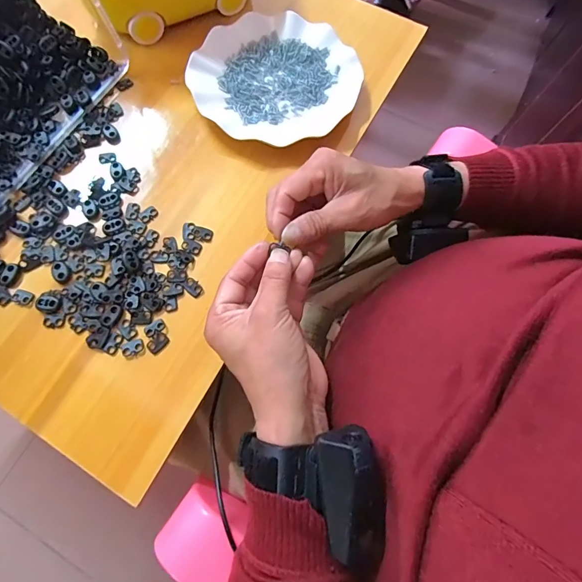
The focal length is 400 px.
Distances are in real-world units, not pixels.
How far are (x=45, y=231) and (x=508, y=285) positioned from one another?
394mm

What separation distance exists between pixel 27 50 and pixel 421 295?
0.460 m

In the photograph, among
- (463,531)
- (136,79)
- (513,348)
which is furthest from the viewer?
(136,79)

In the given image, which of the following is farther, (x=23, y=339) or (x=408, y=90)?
(x=408, y=90)

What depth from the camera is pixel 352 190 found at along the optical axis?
314 millimetres

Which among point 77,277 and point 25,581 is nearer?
point 77,277

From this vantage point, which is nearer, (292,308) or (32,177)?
(292,308)

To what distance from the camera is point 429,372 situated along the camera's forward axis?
0.267 m

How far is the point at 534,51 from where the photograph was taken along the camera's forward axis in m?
1.201

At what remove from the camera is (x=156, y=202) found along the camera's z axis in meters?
0.383

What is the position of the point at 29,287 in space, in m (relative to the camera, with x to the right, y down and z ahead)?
(-0.237, -0.004, 0.350)

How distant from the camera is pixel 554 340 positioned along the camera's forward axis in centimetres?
23.8

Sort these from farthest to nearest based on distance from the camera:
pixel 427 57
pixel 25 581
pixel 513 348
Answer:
pixel 427 57 → pixel 25 581 → pixel 513 348

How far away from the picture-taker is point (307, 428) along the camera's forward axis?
27.6 cm

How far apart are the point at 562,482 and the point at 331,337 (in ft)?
0.694

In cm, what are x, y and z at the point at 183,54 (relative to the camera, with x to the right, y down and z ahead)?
(-13.3, -29.4, 44.8)

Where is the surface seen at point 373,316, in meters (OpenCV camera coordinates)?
(0.065, 0.018, 0.324)

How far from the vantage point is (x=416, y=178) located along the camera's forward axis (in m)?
0.332

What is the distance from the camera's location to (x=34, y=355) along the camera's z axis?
33.6 cm

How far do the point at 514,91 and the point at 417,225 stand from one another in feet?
3.565

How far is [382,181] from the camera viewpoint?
31.5cm

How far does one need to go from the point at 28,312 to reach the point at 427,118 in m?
1.075

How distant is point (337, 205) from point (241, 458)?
0.650 feet
